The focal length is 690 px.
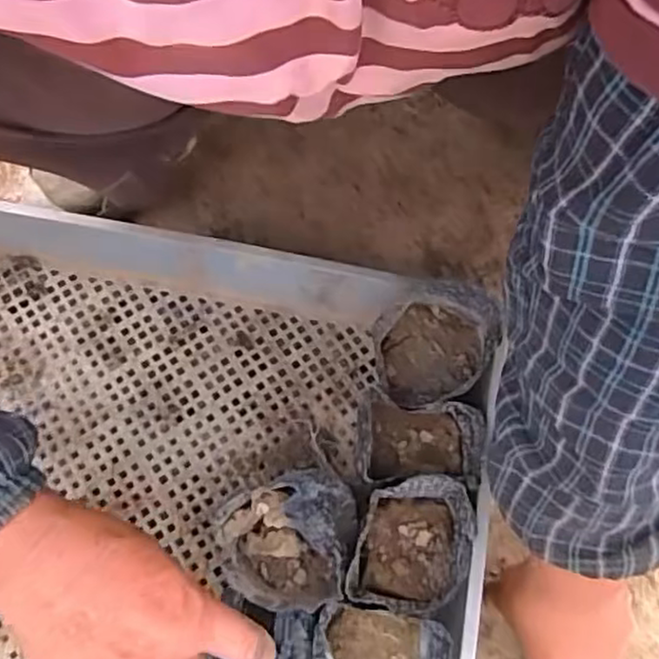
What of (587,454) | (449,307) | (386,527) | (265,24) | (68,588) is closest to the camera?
(265,24)

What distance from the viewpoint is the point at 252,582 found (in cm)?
40.0

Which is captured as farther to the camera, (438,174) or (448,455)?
(438,174)

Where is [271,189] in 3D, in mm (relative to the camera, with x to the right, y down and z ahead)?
(-51, -122, 606)

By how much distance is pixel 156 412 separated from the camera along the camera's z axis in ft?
1.587

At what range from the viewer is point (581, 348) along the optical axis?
10.57 inches

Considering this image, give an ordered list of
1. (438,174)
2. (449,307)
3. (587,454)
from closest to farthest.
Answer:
(587,454)
(449,307)
(438,174)

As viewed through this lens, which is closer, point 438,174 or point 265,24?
point 265,24

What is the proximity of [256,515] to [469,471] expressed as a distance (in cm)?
13.3

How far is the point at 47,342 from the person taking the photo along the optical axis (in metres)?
0.500

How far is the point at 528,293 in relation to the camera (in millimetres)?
292

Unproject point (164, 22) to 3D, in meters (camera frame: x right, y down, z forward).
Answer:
(-0.050, -0.092, 0.208)

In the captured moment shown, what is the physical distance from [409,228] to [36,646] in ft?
1.356

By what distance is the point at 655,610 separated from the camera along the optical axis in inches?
19.50

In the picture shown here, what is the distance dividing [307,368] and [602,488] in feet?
0.820

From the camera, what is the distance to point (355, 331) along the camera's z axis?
1.673 feet

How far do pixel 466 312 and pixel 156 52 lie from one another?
29.7 centimetres

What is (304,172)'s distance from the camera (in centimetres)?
61.3

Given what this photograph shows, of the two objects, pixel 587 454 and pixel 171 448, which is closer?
pixel 587 454

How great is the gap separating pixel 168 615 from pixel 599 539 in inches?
8.43

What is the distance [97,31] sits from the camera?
0.682ft

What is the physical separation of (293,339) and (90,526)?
20.5 cm

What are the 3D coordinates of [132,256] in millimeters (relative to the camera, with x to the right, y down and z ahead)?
(-149, -56, 524)
